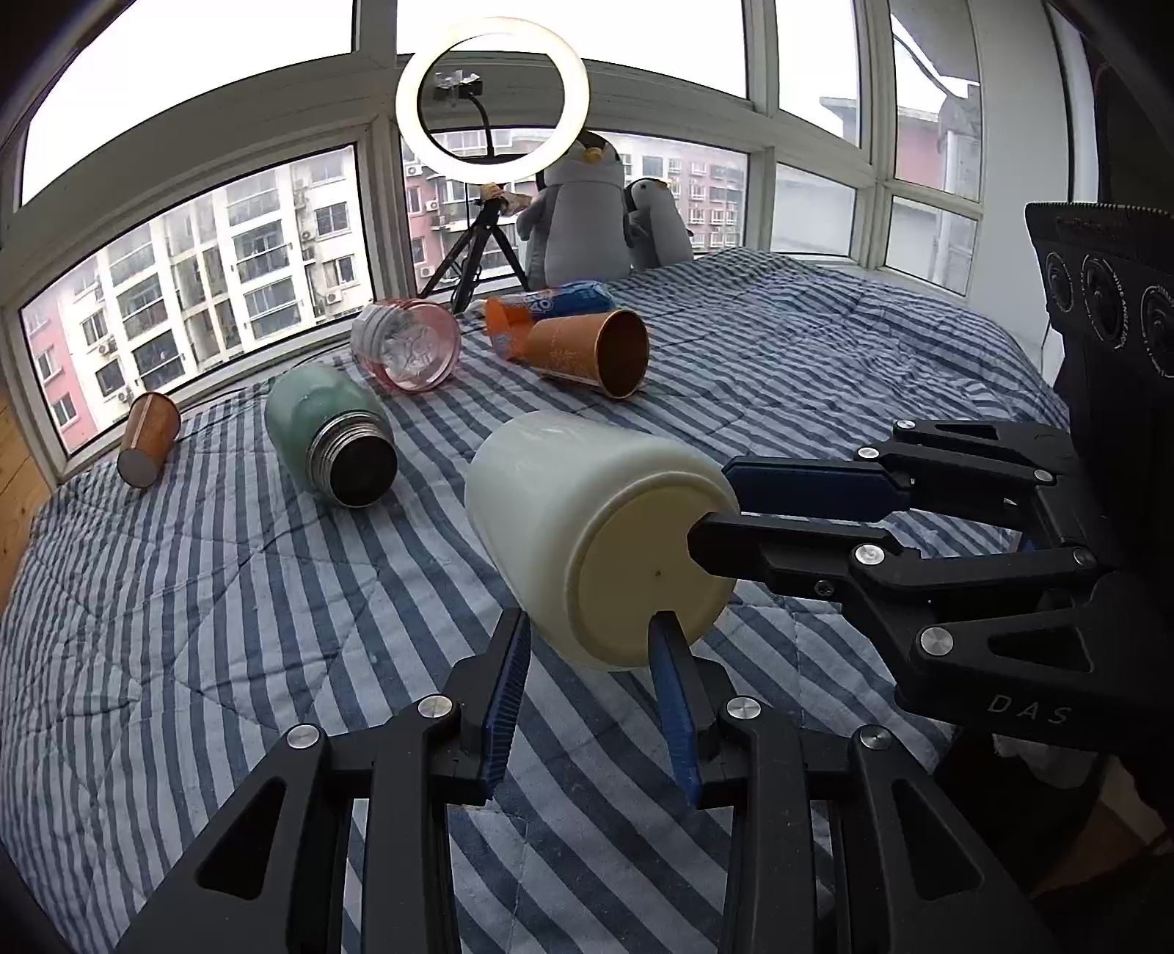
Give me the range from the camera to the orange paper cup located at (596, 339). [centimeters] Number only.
31
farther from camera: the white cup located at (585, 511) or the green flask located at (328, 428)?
green flask
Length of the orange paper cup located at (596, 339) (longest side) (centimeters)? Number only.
10
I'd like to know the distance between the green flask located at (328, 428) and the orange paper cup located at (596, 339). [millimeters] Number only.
192
